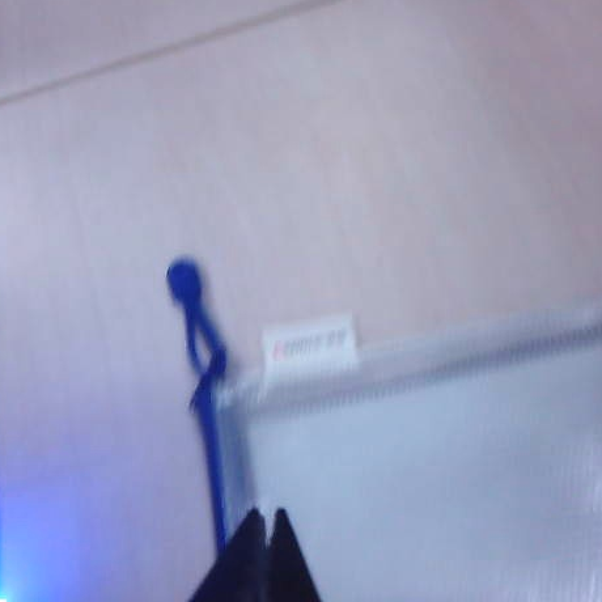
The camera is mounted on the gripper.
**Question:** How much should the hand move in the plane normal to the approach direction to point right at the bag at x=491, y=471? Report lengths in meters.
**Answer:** You'd move 0.073 m right and 0.108 m down.

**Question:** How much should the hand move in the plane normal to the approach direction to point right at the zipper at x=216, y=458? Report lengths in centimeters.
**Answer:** You'd move 4.2 cm left and 11.8 cm down.

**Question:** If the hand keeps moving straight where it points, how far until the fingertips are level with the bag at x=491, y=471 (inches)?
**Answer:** Roughly 4.2 in ahead of the tips.

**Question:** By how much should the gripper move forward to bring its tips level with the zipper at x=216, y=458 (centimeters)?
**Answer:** Around 11.9 cm forward.

